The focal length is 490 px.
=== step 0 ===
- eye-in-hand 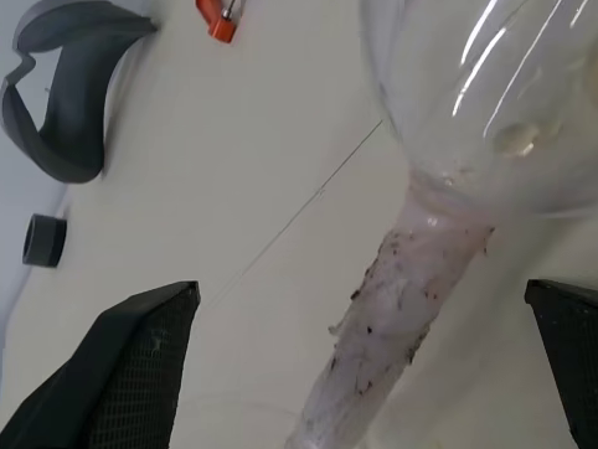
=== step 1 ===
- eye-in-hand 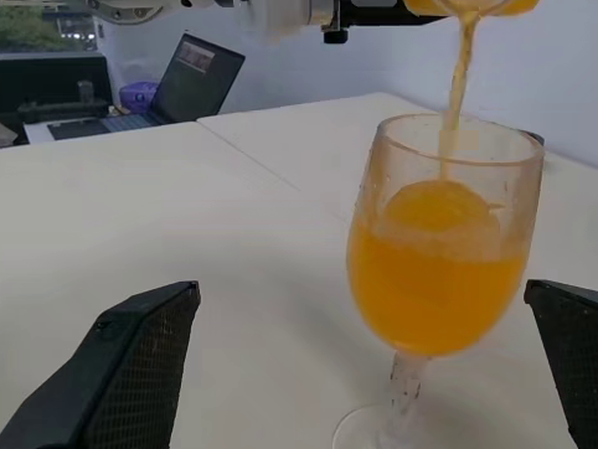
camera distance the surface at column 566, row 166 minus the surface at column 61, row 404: 0.596 metres
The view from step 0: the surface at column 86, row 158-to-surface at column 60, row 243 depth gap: 0.096 metres
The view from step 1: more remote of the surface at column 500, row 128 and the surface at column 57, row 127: the surface at column 57, row 127
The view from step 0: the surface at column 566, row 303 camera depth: 0.084 metres
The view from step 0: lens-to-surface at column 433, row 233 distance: 0.095 metres
